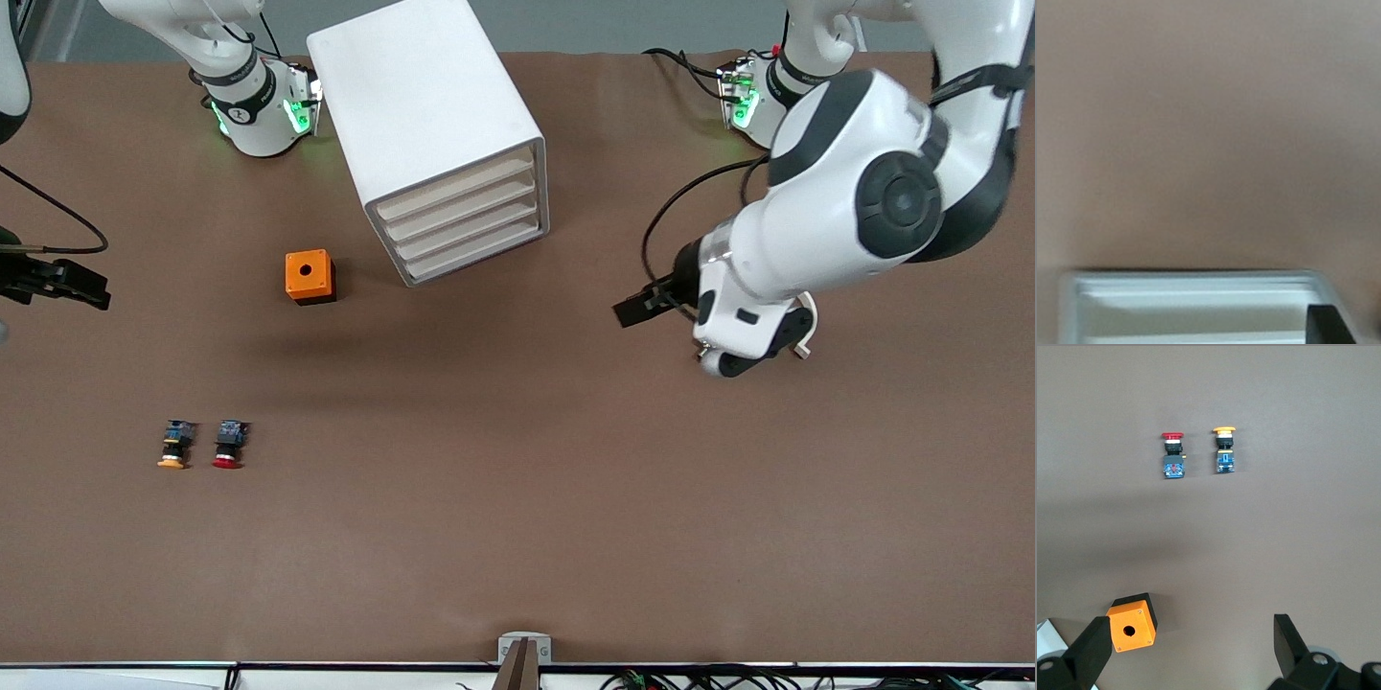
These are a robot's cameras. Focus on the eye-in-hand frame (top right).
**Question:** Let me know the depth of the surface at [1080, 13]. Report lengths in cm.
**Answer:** Estimated at 46.4 centimetres.

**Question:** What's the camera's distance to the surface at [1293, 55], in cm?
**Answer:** It's about 52.2 centimetres away.

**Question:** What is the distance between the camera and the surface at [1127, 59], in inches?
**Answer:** Looks like 19.5 inches.

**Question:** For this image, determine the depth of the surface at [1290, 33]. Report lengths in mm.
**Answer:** 509 millimetres or so.

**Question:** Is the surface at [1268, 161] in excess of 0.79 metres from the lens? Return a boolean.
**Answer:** False

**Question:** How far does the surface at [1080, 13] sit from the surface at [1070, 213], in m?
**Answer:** approx 0.209 metres

